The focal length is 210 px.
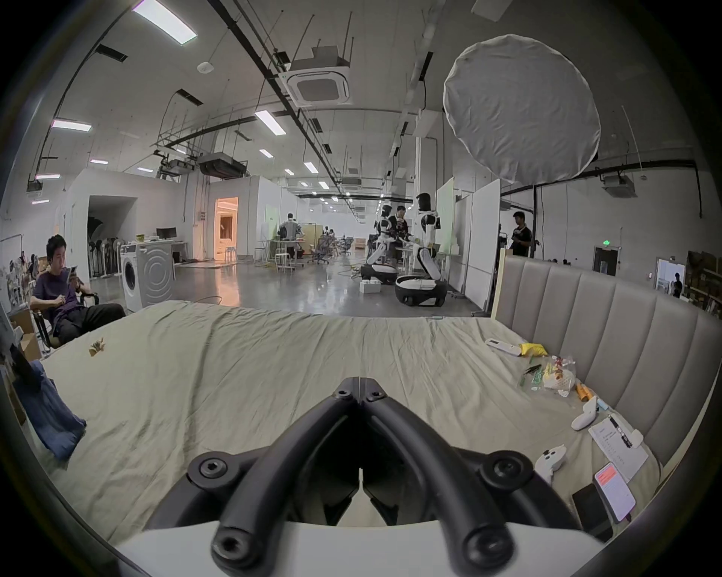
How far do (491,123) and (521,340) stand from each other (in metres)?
1.05

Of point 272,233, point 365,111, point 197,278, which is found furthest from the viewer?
point 272,233

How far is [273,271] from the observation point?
5113 millimetres

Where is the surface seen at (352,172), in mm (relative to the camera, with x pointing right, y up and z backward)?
(-326, 4346, -7228)

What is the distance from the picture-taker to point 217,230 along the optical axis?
20.451 ft

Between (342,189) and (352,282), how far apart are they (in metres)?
4.60

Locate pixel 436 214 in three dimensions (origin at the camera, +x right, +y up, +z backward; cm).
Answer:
(101.5, 99.9, -265.1)

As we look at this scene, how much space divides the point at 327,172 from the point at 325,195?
3.340 ft

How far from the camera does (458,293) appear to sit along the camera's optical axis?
3.48 meters

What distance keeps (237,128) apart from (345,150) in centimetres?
385.1

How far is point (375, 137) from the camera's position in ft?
19.54

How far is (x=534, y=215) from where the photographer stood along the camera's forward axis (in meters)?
1.06

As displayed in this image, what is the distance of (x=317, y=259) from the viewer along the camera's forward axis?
21.763 ft

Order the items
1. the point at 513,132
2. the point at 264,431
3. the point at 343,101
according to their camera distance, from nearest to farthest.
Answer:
the point at 264,431, the point at 513,132, the point at 343,101

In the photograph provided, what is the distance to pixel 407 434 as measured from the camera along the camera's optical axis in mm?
61

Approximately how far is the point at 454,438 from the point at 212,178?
9041 mm

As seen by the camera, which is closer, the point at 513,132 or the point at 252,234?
the point at 513,132

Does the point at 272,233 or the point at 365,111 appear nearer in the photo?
the point at 365,111

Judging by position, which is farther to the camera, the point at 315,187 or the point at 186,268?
the point at 315,187

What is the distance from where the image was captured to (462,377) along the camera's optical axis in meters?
0.54

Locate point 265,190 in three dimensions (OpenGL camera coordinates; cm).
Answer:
(-331.6, 339.9, -641.5)

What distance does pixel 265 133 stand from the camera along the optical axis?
5.24 meters

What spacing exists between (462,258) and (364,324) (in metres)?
3.22
